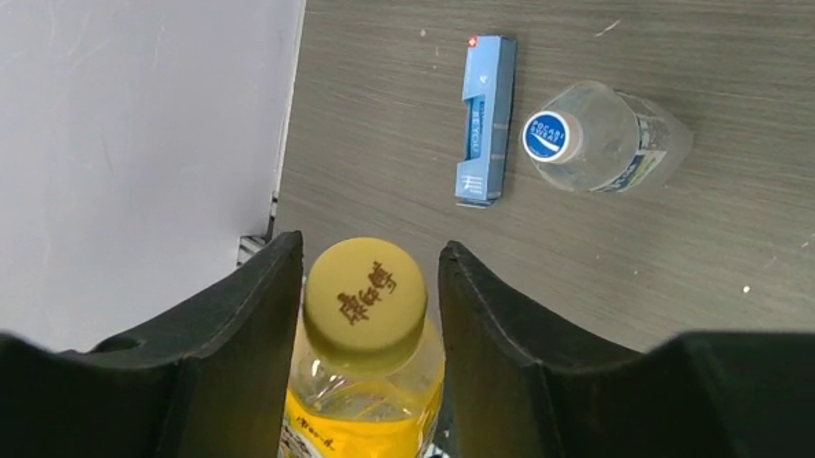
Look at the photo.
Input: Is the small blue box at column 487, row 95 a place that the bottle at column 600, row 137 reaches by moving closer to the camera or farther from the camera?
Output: farther
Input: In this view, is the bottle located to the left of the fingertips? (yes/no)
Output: no
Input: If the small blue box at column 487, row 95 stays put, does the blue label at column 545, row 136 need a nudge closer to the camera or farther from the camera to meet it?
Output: farther
